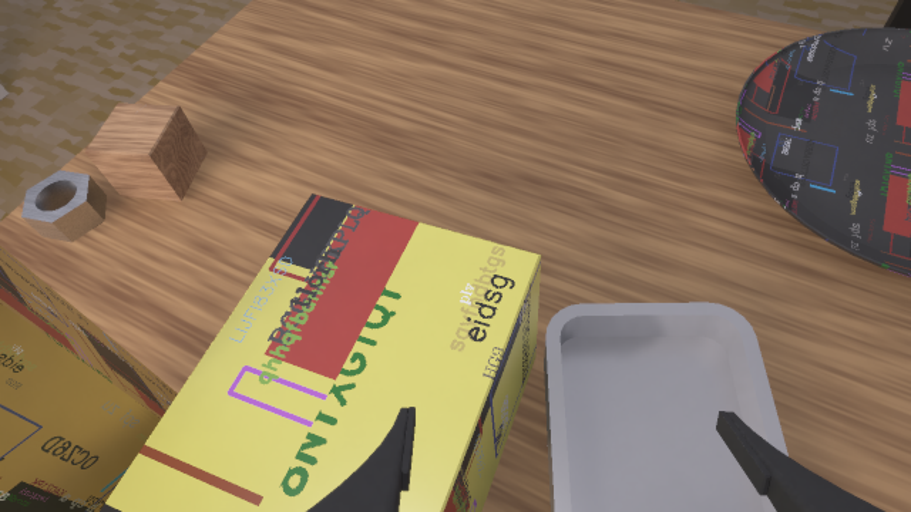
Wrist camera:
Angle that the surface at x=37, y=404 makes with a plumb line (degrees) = 0
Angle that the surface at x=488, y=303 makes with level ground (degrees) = 0
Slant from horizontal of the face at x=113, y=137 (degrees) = 0
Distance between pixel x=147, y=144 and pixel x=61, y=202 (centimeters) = 8.4
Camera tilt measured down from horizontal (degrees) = 55
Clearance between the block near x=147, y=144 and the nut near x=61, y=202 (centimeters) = 1.0
